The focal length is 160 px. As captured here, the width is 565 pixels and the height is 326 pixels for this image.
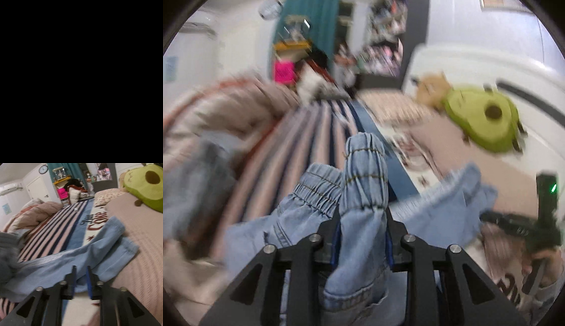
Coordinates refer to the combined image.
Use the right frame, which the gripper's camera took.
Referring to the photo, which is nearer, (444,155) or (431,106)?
(444,155)

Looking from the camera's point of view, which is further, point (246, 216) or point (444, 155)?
point (444, 155)

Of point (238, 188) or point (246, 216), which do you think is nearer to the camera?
point (246, 216)

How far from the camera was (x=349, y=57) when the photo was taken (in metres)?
2.204

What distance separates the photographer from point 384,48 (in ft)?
5.144

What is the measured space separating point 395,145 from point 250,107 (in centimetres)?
64.2

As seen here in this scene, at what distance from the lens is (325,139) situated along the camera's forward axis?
579mm

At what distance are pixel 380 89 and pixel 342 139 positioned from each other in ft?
3.033

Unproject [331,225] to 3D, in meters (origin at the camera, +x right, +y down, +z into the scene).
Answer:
(-0.019, 0.035, 0.090)

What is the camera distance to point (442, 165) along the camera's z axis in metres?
0.437

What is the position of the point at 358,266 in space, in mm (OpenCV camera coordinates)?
(-2, 54, 73)

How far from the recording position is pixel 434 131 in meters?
0.555

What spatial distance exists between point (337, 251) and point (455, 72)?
1.089m

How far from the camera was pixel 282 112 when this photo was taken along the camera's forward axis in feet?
2.467

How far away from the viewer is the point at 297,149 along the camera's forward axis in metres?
0.499

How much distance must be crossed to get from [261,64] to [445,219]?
3203mm

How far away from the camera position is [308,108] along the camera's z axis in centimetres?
94.9
